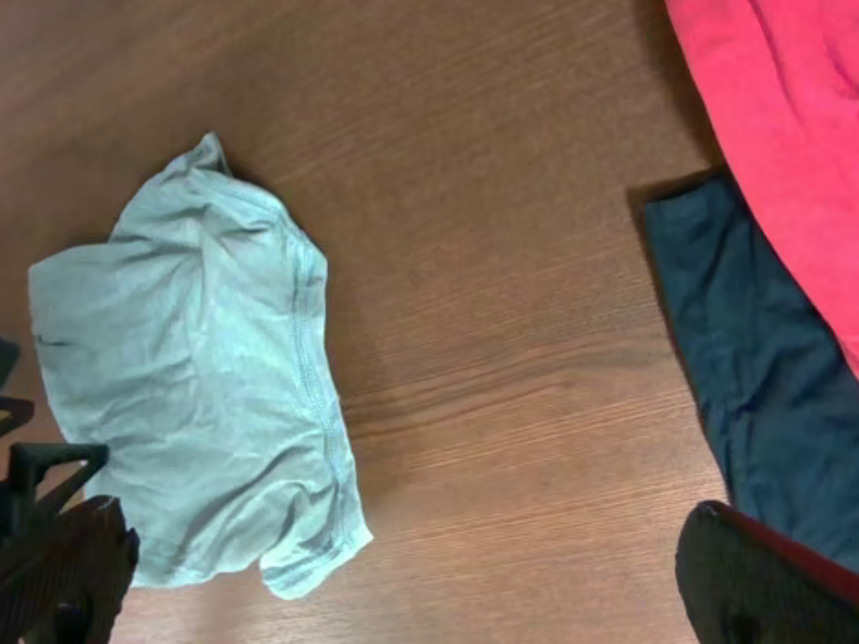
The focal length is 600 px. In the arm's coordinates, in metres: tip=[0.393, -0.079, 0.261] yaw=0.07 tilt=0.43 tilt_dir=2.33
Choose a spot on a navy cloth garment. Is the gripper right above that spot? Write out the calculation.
Navy cloth garment: at (828, 477)
Going straight down, the gripper lands at: (534, 328)
Gap right in the image ≈ 0.150 m
Gap up in the image ≈ -0.068 m
Image right, in the arm's axes = (cos(yaw), sin(yaw)) = (cos(0.07), sin(0.07)) = (0.998, 0.070)
Image up, in the arm's axes = (-sin(yaw), cos(yaw)) = (-0.070, 0.998)
Move = gap right * image right + gap up * image up = 0.150 * (0.998, 0.070) + (-0.068) * (-0.070, 0.998) = (0.154, -0.057) m
Target = tip + move = (0.393, -0.079) + (0.154, -0.057) = (0.547, -0.136) m
Distance to move = sqrt(0.154^2 + (-0.057)^2) = 0.164 m
Lined up (within 0.02 m)? 0.164 >= 0.02, so no
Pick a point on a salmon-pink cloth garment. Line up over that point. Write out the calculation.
Salmon-pink cloth garment: at (845, 67)
Going straight down, the gripper lands at: (534, 328)
Gap right in the image ≈ 0.135 m
Gap up in the image ≈ 0.127 m
Image right, in the arm's axes = (cos(yaw), sin(yaw)) = (cos(0.07), sin(0.07)) = (0.998, 0.070)
Image up, in the arm's axes = (-sin(yaw), cos(yaw)) = (-0.070, 0.998)
Move = gap right * image right + gap up * image up = 0.135 * (0.998, 0.070) + 0.127 * (-0.070, 0.998) = (0.126, 0.136) m
Target = tip + move = (0.393, -0.079) + (0.126, 0.136) = (0.519, 0.057) m
Distance to move = sqrt(0.126^2 + 0.136^2) = 0.185 m
Lined up to begin with (within 0.02 m)? 0.185 >= 0.02, so no
